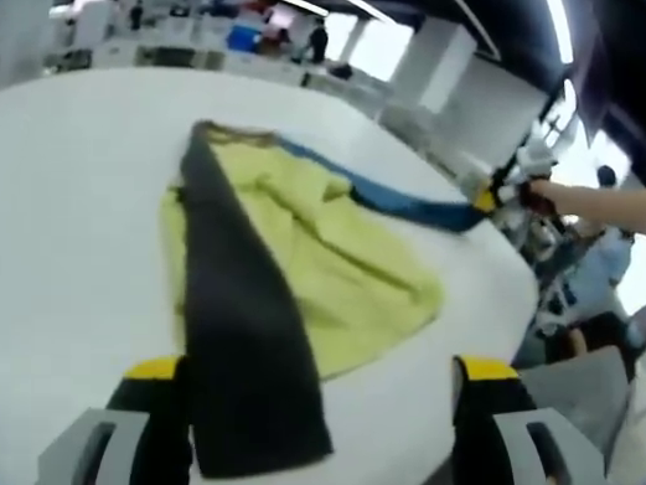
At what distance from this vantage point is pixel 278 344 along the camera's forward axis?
16.1 centimetres

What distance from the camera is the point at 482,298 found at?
36.1 centimetres

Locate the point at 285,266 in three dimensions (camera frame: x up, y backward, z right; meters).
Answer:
(-0.020, -0.224, -0.032)

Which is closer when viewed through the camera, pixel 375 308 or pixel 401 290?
pixel 375 308

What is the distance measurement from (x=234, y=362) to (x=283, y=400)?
0.126 ft

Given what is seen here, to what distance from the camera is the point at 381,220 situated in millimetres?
395

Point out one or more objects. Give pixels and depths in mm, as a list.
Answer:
- dark panel [237,330]: 154 mm

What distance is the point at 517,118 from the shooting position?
11.285 ft

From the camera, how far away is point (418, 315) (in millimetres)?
262

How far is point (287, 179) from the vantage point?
1.078 ft

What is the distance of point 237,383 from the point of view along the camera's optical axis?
13.7 centimetres

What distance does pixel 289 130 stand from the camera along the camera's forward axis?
0.532 m

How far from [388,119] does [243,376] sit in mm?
3707

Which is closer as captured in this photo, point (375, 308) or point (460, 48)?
point (375, 308)

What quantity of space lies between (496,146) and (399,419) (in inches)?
206.25

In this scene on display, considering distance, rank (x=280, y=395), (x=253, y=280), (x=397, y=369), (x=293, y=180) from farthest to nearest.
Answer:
(x=293, y=180)
(x=397, y=369)
(x=253, y=280)
(x=280, y=395)

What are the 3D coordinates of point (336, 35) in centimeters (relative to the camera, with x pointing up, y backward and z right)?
(565.7, -557.0, 39.7)

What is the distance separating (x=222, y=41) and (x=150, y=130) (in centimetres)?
213.7
